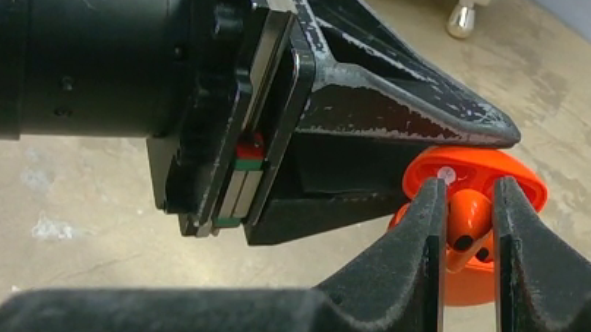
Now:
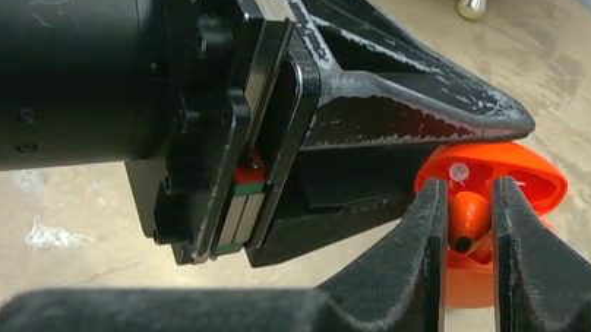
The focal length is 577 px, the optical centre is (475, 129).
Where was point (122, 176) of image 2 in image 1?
[124, 175]
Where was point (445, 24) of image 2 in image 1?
[436, 42]
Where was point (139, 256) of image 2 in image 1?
[139, 249]
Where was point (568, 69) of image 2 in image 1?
[553, 85]
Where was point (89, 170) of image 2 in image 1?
[94, 169]
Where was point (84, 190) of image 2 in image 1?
[88, 188]
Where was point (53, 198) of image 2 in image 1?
[58, 194]
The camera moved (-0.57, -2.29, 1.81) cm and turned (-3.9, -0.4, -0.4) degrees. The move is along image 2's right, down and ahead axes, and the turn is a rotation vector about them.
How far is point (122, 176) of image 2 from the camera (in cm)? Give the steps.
Same point in image 1: (124, 175)
Lens distortion: small
Corrected for the turn = (124, 175) rotated by (3.9, 0.4, 0.4) degrees = (130, 133)
Disparity in y = 133 - 176 = -43 px
Pixels from centre = 133 - 129 = 4 px
Depth = (focal length × move down - pixels from centre × move ahead) / disparity = (577 × (-2.29) - 4 × 1.81) / (-43) = (-1321.33 - 7.24) / (-43) = -1328.57 / (-43) = 30.9 cm
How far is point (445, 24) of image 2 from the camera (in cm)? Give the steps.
Same point in image 1: (436, 42)
Lens distortion: small
Corrected for the turn = (436, 42) rotated by (3.9, 0.4, 0.4) degrees = (440, 1)
Disparity in y = 1 - 24 = -23 px
Pixels from centre = 1 - 129 = -128 px
Depth = (focal length × move down - pixels from centre × move ahead) / disparity = (577 × (-2.29) - (-128) × 1.81) / (-23) = (-1321.33 - (-231.68)) / (-23) = -1089.65 / (-23) = 47.4 cm
